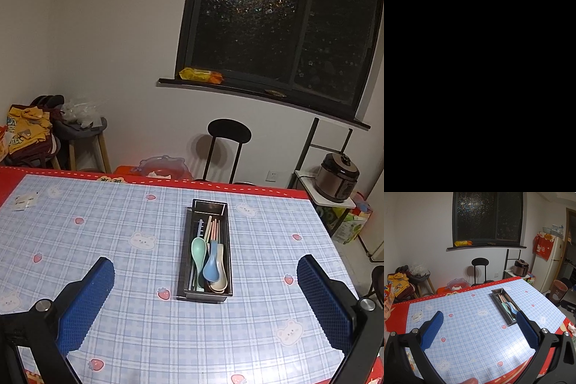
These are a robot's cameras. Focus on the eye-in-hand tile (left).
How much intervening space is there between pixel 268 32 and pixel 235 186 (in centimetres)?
109.3

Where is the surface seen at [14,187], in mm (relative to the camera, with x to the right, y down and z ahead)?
(-631, -17, 624)

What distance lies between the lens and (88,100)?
1196mm

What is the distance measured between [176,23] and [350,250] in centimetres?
214.0

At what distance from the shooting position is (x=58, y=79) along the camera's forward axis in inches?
45.32

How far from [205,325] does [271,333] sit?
13.9 centimetres

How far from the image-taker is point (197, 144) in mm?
1477

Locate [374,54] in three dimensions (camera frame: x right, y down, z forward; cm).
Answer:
(138.2, -107.3, 106.3)

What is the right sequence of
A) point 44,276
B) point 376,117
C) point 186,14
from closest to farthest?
point 44,276 → point 186,14 → point 376,117

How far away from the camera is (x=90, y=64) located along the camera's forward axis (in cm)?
112.4

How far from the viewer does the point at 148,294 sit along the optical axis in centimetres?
43.5

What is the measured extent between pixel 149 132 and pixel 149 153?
0.512 ft

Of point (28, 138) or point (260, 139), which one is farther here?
point (260, 139)

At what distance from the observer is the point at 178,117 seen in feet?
4.466

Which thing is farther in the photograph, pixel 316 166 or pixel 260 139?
pixel 316 166

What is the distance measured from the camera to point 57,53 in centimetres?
104.8

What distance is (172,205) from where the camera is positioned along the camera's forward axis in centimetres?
66.3

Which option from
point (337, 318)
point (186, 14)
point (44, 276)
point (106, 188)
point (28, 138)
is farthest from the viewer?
point (186, 14)

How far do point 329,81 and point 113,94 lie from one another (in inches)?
59.33

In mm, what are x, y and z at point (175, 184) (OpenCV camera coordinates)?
(-55, -24, 746)

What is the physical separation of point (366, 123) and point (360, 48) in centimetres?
60.8

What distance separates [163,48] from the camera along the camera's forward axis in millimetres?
1103
